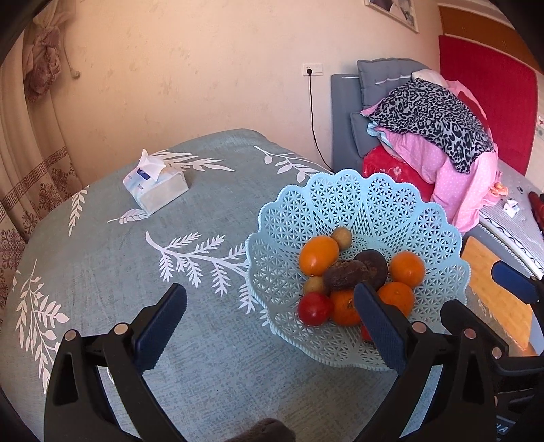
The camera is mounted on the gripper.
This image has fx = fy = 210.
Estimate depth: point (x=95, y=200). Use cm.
36.3
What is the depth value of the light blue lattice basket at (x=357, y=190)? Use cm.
23.9
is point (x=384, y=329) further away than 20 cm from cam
no
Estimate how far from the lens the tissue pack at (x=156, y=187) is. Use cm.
30.3
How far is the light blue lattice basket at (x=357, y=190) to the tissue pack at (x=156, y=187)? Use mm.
299
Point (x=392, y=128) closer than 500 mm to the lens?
no
